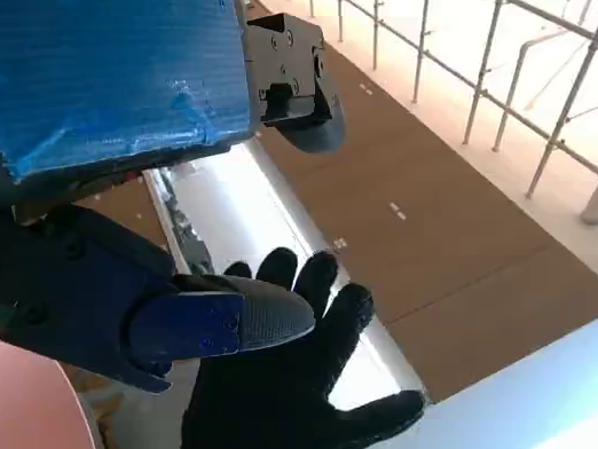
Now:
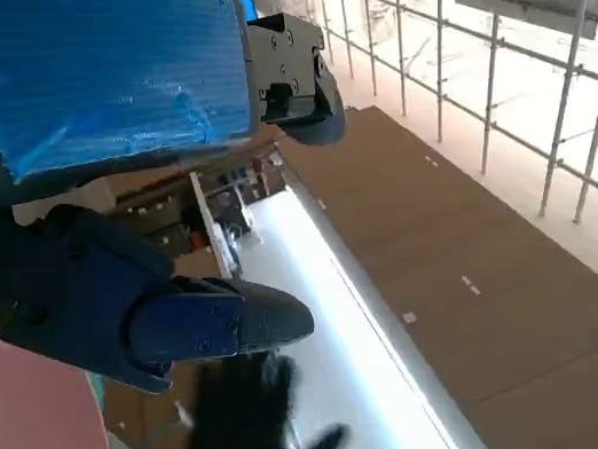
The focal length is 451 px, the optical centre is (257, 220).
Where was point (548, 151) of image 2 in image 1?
[474, 81]
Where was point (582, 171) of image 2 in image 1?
[503, 101]
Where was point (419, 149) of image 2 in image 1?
[355, 76]
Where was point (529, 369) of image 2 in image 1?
[446, 287]
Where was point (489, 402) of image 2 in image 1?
[409, 318]
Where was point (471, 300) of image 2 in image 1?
[396, 225]
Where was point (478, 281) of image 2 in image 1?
[404, 206]
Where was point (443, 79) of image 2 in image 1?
[380, 3]
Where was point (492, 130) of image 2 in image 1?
[424, 57]
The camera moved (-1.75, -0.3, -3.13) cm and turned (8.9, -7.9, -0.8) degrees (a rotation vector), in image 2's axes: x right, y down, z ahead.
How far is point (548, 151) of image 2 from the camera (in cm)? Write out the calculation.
Same point in image 1: (474, 81)
Lens distortion: small
Without the rotation = (474, 81) rotated by (-8.9, 7.9, 0.8) degrees = (548, 151)
Parallax in x = 548 − 548 = 0 px, too small to triangulate
Depth ≈ 271.3 cm
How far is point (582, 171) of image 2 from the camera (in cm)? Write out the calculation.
Same point in image 1: (503, 101)
Lens distortion: small
Without the rotation = (503, 101) rotated by (-8.9, 7.9, 0.8) degrees = (583, 170)
Parallax in x = 583 − 582 = 1 px, too small to triangulate
Depth ≈ 254.0 cm
